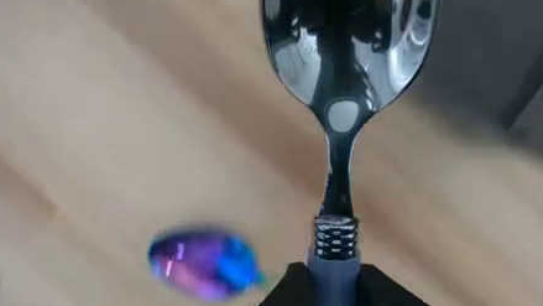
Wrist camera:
- If a depth cutoff kept only the closer of the iridescent spoon at (203, 263) and the silver spoon at (337, 133), would the iridescent spoon at (203, 263) be kept?
- no
- First claim: the silver spoon at (337, 133) is nearer the camera than the iridescent spoon at (203, 263). Second claim: the iridescent spoon at (203, 263) is nearer the camera than the silver spoon at (337, 133). Which is true, the second claim or the first claim?
- the first claim
